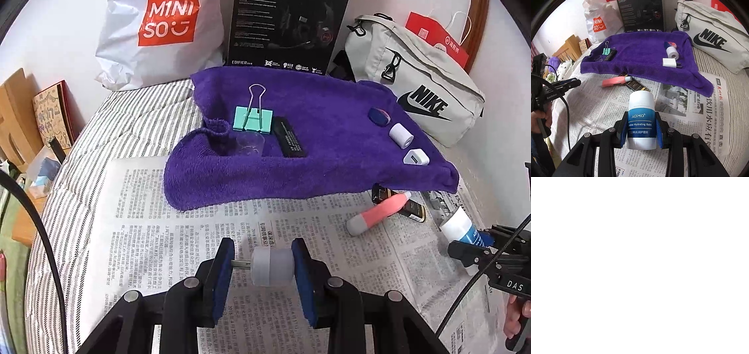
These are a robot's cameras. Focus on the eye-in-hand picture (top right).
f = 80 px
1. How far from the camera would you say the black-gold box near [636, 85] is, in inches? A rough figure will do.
7
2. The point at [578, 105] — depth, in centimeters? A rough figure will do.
17
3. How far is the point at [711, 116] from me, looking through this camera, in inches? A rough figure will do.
5
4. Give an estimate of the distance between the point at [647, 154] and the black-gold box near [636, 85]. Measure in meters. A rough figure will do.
0.13
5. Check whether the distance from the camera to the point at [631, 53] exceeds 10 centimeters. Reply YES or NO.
YES
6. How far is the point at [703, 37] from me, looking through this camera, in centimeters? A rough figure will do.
17
